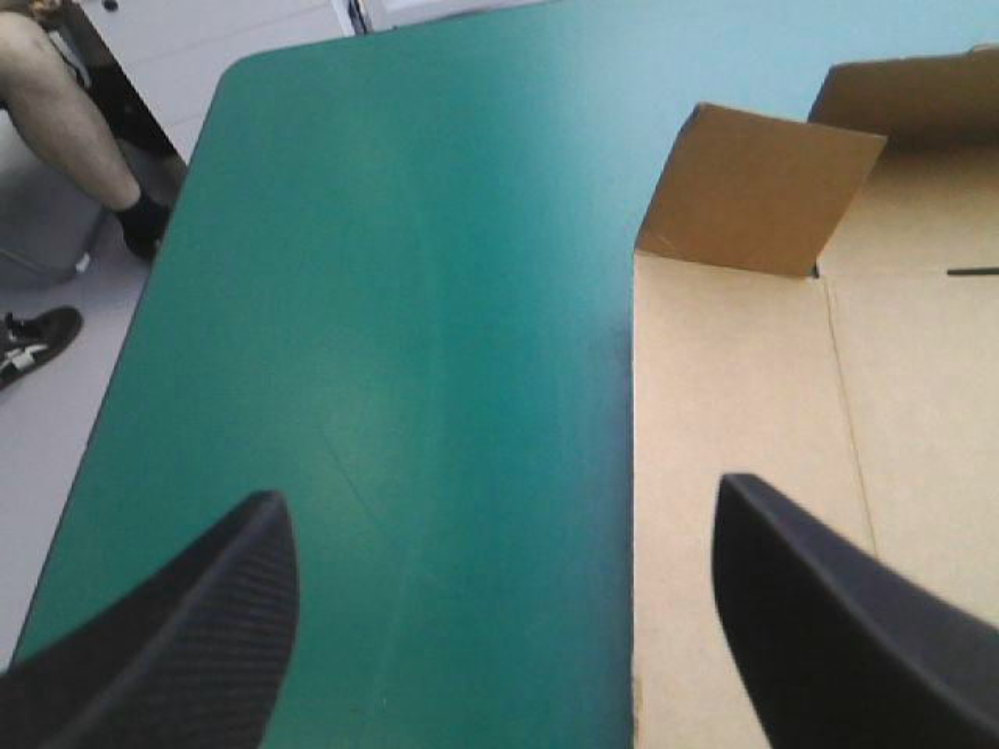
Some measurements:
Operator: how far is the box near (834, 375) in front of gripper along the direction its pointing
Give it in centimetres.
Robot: 22.7 centimetres.
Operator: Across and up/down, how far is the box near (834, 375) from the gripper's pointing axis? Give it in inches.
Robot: 6.2 inches right, 2.8 inches down.
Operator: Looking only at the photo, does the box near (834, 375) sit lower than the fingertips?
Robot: No.
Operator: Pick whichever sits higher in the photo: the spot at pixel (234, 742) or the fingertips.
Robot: The fingertips.
